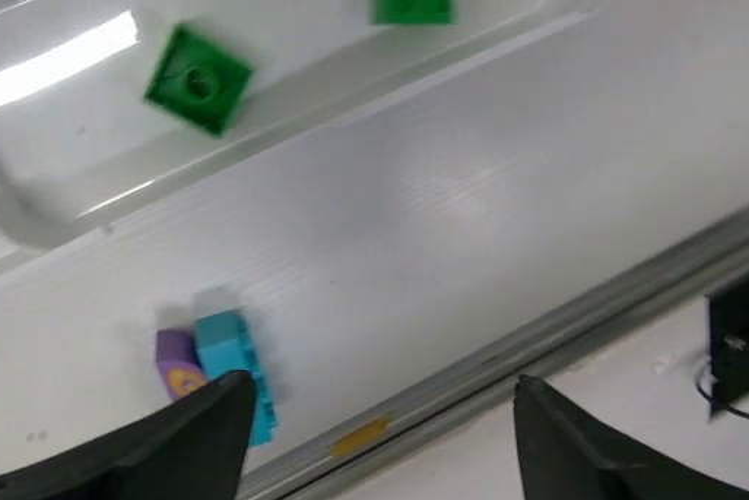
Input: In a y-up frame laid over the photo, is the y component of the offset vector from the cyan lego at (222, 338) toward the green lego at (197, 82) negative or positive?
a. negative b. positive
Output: b
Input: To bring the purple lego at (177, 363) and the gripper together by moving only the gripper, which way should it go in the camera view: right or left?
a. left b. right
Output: a
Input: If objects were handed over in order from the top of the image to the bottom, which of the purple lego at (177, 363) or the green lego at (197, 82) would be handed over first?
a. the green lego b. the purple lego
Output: a
